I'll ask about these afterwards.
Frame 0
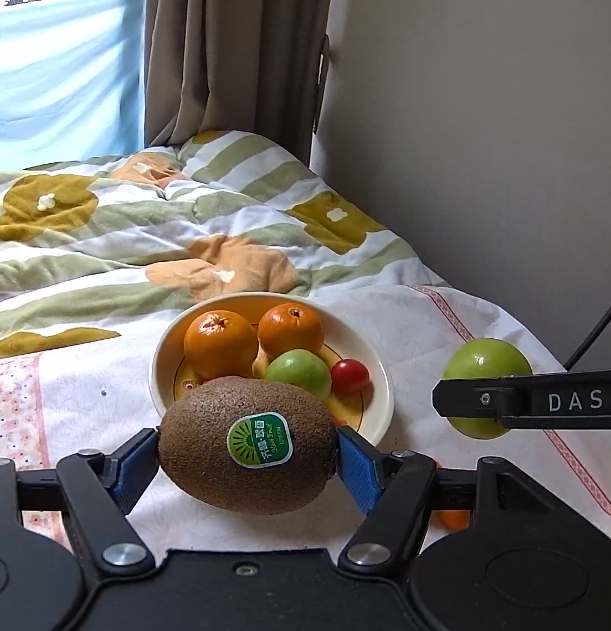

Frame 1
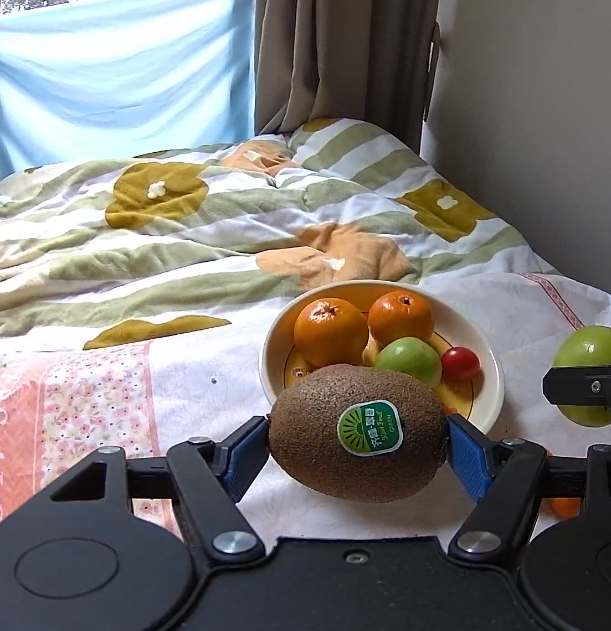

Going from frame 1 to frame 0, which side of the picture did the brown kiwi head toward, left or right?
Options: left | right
left
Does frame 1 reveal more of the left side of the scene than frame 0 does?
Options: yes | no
yes
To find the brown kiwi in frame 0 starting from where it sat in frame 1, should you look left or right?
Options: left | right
left
